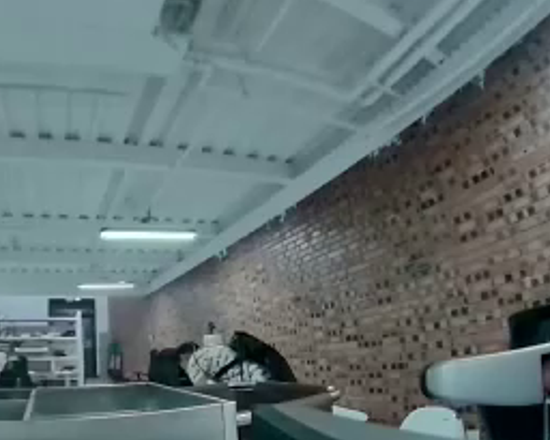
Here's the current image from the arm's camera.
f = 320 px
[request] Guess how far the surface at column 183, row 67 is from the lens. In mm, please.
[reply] 2161 millimeters.
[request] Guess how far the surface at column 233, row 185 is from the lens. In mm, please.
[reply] 4147 millimeters.
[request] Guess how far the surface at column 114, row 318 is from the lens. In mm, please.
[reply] 4645 millimeters.
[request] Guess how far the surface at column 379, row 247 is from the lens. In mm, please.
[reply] 2980 millimeters.
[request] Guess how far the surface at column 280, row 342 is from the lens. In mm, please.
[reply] 3696 millimeters.
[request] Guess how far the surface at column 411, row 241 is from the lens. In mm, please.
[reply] 2753 millimeters.
